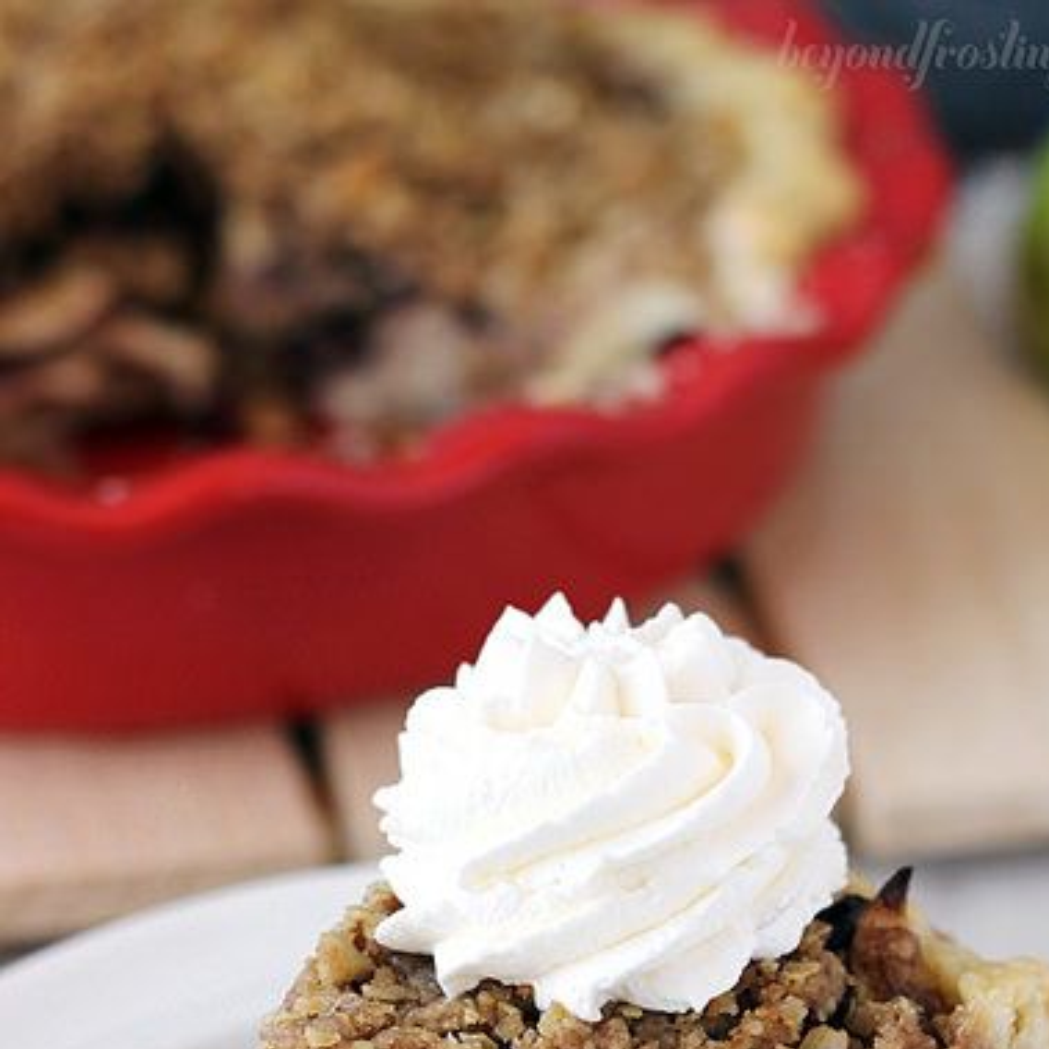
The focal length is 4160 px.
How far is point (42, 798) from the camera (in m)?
0.599
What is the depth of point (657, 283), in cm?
66.0
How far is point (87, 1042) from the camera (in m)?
0.480
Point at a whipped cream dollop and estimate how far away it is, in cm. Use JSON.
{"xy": [615, 812], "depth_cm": 44.6}
